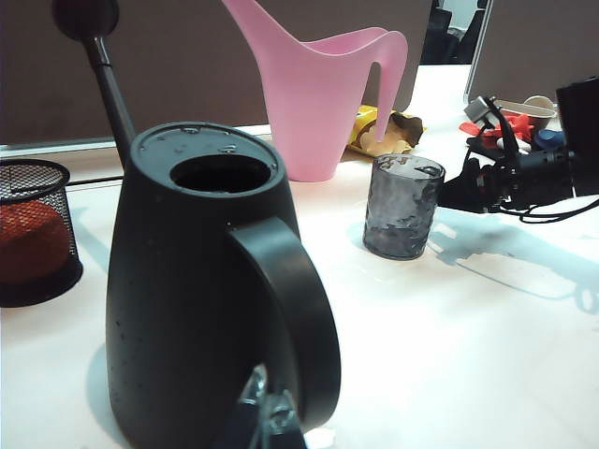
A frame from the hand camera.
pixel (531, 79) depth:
112 centimetres
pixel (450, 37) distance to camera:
377 centimetres
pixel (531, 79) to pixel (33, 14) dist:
111 centimetres
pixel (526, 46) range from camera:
107 centimetres
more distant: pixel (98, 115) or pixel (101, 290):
pixel (98, 115)
